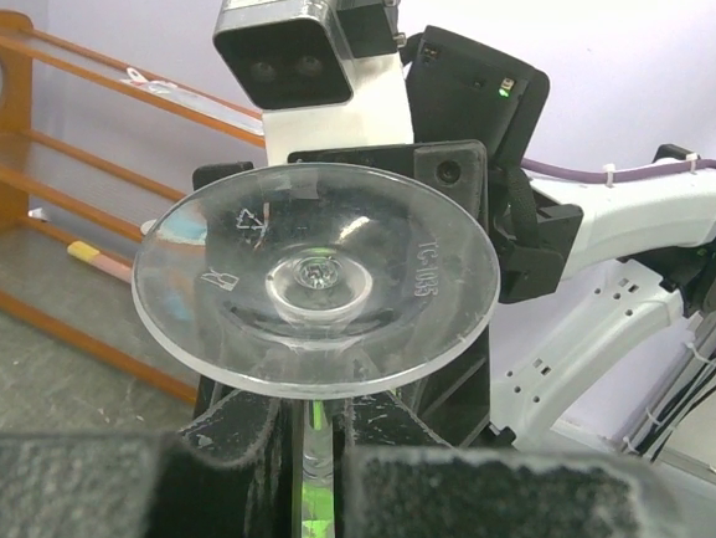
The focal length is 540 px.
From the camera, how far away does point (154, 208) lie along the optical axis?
0.658m

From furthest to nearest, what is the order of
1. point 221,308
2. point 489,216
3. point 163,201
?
point 163,201 > point 489,216 > point 221,308

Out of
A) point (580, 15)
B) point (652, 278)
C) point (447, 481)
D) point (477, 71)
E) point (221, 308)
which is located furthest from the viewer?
point (580, 15)

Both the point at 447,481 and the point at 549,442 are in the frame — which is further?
the point at 549,442

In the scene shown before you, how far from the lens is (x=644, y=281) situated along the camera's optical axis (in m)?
0.461

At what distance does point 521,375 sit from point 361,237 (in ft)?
1.331

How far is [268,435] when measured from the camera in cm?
7.8

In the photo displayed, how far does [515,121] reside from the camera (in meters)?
0.264

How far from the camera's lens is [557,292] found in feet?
2.337

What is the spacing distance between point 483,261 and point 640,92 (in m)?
0.623

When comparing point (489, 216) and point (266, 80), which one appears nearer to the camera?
point (266, 80)

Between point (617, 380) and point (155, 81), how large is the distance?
0.702 meters

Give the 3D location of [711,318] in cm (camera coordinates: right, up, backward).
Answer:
(43.9, -6.2, -66.6)

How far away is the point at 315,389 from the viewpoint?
0.082m

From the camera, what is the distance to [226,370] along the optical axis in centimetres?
8.3

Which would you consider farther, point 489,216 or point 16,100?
point 16,100

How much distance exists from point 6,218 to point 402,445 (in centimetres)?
86.8

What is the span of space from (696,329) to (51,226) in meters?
0.906

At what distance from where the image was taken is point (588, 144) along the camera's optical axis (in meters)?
0.644

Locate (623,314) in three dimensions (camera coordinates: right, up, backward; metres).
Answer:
(0.226, -0.039, -0.458)

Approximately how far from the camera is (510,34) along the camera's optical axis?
2.040 ft

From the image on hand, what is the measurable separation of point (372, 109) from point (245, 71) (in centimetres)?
4.8

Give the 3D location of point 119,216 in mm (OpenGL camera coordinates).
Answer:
(-277, 60, -616)
